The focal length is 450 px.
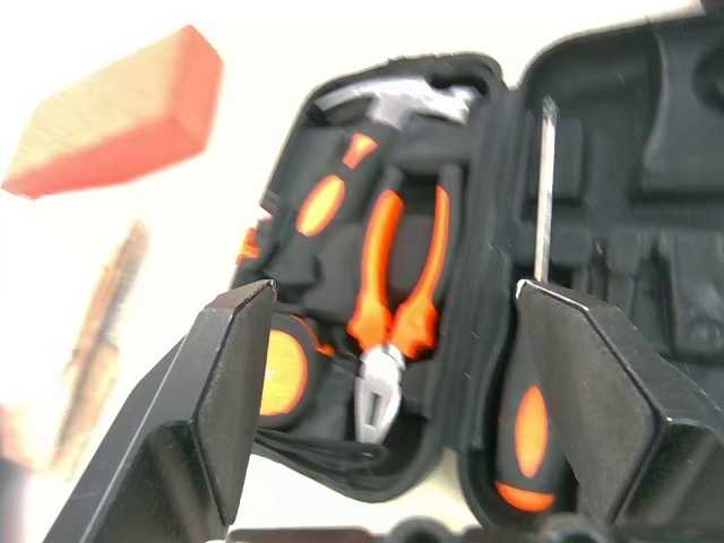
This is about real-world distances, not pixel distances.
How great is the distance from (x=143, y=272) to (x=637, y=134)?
344 mm

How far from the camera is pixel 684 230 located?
180mm

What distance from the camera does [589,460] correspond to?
7.5 cm

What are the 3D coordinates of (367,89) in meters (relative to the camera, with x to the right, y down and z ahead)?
(0.003, -0.119, 0.288)

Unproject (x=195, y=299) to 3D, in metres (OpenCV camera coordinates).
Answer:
(-0.119, 0.018, 0.317)

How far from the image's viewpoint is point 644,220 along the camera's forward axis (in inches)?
7.47

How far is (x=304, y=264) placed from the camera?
25.2cm

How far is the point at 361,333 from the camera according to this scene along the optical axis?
220 millimetres

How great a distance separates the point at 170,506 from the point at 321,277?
0.614 ft

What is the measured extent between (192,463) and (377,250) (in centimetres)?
17.8

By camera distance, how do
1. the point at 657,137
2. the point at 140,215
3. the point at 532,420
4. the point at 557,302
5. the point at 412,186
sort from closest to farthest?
1. the point at 557,302
2. the point at 532,420
3. the point at 657,137
4. the point at 412,186
5. the point at 140,215

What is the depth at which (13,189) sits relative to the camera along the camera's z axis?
1.423 feet

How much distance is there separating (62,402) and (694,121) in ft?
1.342

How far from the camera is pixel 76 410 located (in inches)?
12.15

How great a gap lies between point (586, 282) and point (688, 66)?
4.45 inches

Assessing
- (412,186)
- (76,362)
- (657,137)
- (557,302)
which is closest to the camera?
(557,302)

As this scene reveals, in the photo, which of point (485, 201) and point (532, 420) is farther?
point (485, 201)

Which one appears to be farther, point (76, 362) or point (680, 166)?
point (76, 362)

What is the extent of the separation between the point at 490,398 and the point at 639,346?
122mm

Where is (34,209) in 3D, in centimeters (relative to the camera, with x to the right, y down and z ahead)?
(-34.0, -6.6, 45.6)

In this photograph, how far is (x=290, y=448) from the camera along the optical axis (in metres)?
0.211

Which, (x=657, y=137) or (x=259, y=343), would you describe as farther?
(x=657, y=137)

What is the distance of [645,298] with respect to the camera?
17.8cm
